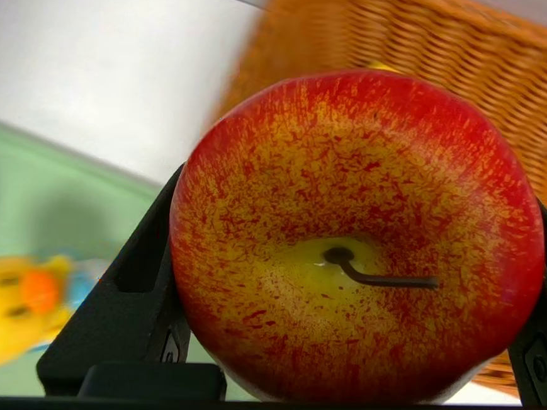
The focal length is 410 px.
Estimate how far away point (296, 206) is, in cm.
7.0
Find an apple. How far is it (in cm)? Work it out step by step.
Position in the image: (357, 229)
Endpoints: (169, 236), (543, 236)
Size in pixels = 543 - 169 = 374 px
Actual size ≈ 6.6 cm
Distance = focal length × actual size / size in pixels = 410 × 6.6 / 374 = 7.2 cm
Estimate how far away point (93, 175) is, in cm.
29.2
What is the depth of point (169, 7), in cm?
32.2
